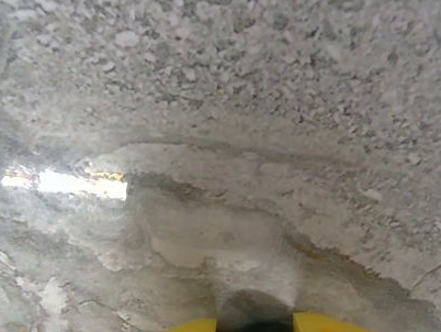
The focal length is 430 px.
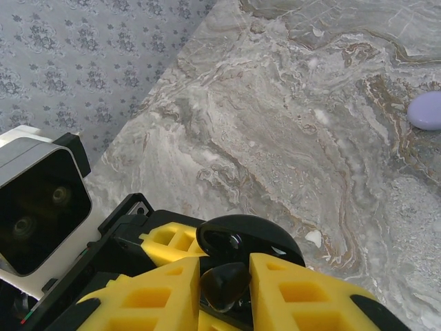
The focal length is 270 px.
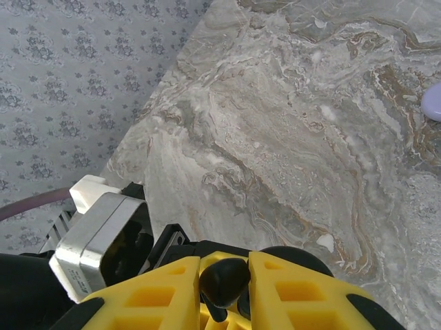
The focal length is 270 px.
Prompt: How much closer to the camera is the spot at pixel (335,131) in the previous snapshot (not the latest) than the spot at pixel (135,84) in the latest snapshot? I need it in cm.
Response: 30.7 cm

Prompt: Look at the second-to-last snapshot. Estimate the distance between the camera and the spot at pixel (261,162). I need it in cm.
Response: 42.1 cm

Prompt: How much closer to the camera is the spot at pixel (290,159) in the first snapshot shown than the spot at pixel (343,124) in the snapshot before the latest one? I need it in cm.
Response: 30.6 cm

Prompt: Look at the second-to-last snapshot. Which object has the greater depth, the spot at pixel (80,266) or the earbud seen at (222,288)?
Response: the spot at pixel (80,266)

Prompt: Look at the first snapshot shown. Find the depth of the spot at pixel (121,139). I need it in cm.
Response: 7.4 cm

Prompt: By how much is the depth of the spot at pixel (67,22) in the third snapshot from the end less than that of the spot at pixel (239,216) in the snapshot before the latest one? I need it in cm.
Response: 5.1 cm

